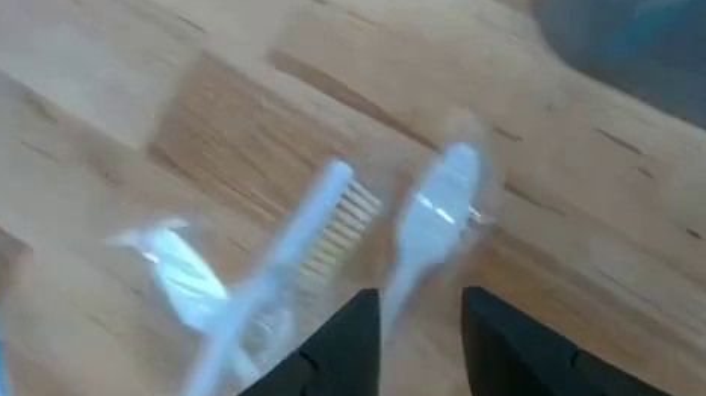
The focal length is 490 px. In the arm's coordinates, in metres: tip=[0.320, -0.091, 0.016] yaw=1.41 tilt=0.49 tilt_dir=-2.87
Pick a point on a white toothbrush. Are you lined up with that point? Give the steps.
White toothbrush: pixel (425, 228)
Where the gripper would land: (440, 295)
Gap right in the picture ≈ -0.004 m
Gap up in the picture ≈ 0.019 m
Picture right, in the arm's axes = (cos(yaw), sin(yaw)) = (cos(1.41), sin(1.41)) = (0.160, 0.987)
Picture up, in the arm's axes = (-sin(yaw), cos(yaw)) = (-0.987, 0.160)
Move = gap right × picture right + gap up × picture up = -0.004 × (0.160, 0.987) + 0.019 × (-0.987, 0.160) = (-0.019, -0.001) m
Goal = tip + move = (0.320, -0.091) + (-0.019, -0.001) = (0.301, -0.092) m
Distance to move = √((-0.019)² + (-0.001)²) = 0.019 m
Lined up (within 0.02 m)? 0.019 < 0.02, so yes
